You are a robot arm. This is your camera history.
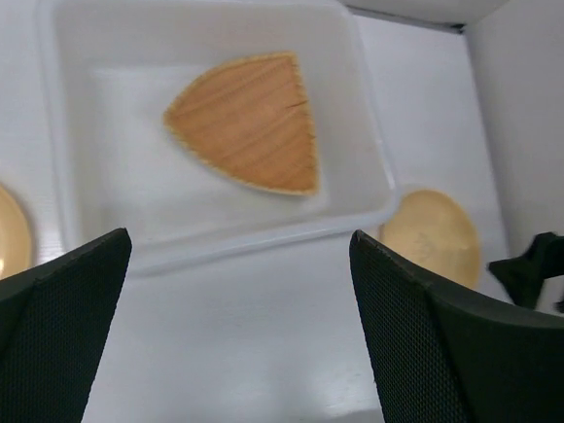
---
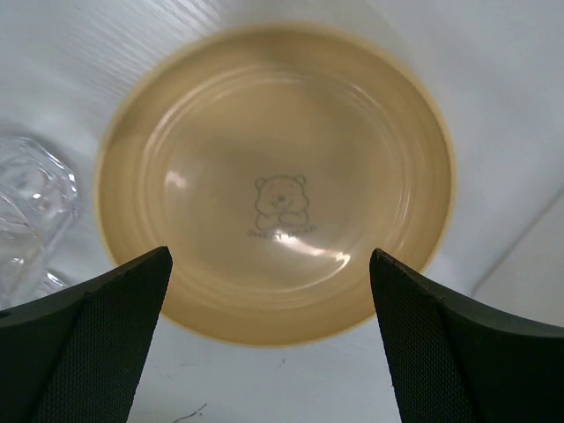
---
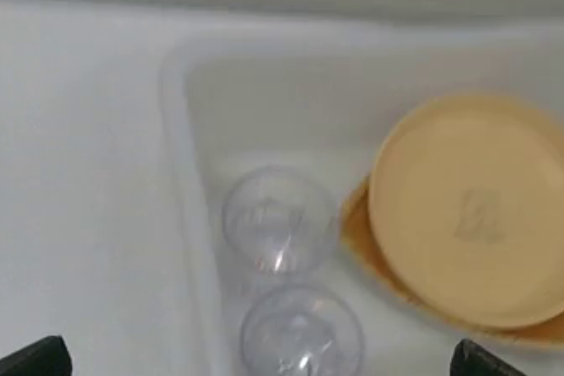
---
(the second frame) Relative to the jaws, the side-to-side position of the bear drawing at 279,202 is 0.4 cm right.
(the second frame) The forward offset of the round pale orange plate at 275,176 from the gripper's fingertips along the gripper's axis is 6.6 cm.
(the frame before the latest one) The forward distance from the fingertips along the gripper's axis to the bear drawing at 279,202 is 6.0 cm.
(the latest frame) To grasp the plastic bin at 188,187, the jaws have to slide left.
